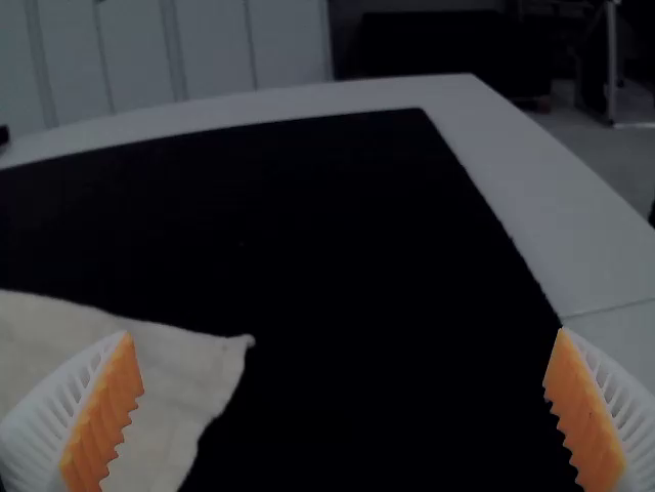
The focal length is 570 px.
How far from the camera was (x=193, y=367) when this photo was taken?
0.390 metres

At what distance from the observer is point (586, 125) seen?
3.041 meters

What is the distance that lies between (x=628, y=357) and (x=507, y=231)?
213mm

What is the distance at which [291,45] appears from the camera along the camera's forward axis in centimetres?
335.2

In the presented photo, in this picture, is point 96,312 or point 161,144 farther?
point 161,144

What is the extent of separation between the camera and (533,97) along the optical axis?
3.226m

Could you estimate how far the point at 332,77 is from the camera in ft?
11.494

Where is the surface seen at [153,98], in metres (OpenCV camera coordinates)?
(-1.202, -1.040, 3.441)

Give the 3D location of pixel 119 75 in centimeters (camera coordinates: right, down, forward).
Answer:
(-142.9, -119.9, 332.3)

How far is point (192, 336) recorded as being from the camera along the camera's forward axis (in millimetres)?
422

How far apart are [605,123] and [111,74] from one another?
3.199 meters

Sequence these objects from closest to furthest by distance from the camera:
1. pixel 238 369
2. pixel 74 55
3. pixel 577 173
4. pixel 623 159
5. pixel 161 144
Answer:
1. pixel 238 369
2. pixel 577 173
3. pixel 161 144
4. pixel 623 159
5. pixel 74 55

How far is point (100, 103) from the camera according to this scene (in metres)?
3.407

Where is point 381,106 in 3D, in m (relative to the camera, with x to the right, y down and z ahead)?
(0.079, -0.258, 0.945)

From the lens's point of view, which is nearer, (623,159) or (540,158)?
(540,158)

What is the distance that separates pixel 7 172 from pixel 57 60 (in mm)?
2963

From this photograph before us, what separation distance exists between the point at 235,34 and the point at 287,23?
1.083 feet

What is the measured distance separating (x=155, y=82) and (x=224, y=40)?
0.539 m

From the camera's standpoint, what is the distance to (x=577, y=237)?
0.540 metres

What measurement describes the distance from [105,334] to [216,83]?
3293 mm

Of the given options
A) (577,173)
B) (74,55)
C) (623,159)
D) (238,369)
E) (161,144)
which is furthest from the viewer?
(74,55)

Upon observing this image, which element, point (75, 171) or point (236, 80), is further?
point (236, 80)

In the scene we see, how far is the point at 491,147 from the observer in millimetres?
758
